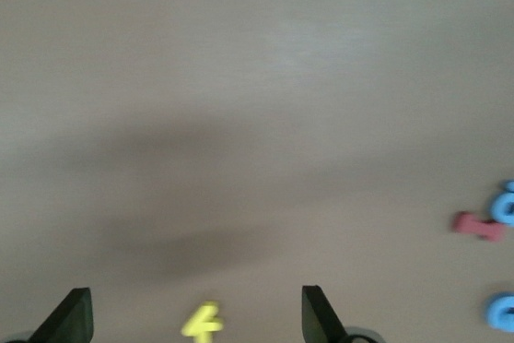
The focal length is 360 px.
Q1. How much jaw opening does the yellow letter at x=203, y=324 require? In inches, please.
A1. 0.9in

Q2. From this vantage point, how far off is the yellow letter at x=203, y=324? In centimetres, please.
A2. 29.0cm

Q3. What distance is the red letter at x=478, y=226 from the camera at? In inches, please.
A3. 10.7in

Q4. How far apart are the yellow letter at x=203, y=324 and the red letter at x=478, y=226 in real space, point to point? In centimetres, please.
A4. 22.9cm

